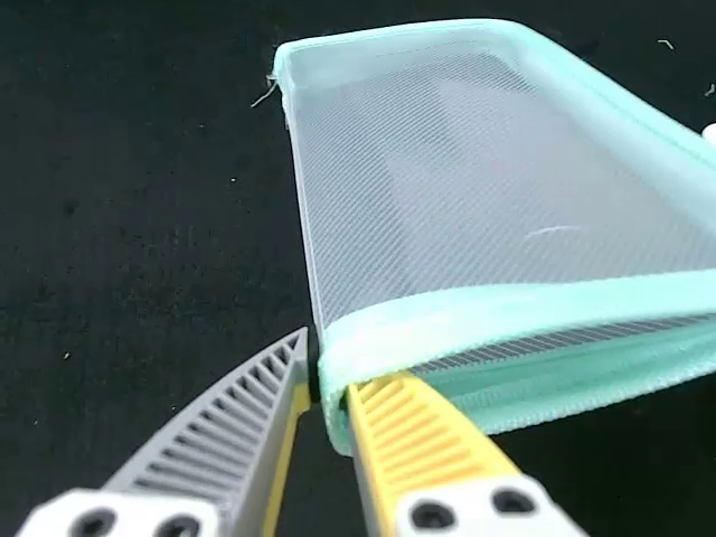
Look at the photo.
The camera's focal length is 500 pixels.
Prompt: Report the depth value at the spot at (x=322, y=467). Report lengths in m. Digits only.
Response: 0.228

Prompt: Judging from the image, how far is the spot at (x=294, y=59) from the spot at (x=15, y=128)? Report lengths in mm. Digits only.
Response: 184

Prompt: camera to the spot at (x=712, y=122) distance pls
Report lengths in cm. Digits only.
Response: 27.2

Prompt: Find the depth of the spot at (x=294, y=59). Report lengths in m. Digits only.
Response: 0.278

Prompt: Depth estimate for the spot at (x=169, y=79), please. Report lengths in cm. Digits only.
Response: 31.4

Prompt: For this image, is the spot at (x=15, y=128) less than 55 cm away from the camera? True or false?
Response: True

